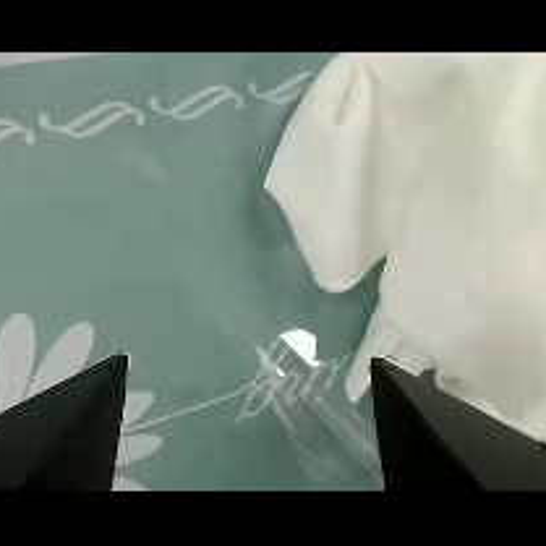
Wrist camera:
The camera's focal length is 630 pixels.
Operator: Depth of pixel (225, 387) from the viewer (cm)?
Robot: 25.5 cm.
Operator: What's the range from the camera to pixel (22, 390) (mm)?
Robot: 217 mm.
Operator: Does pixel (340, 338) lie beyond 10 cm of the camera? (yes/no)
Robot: Yes.
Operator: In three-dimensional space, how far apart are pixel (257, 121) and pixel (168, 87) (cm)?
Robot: 3.4 cm.
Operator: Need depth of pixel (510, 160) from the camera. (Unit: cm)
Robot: 27.6 cm.
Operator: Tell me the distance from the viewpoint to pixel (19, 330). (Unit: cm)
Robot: 21.0 cm.
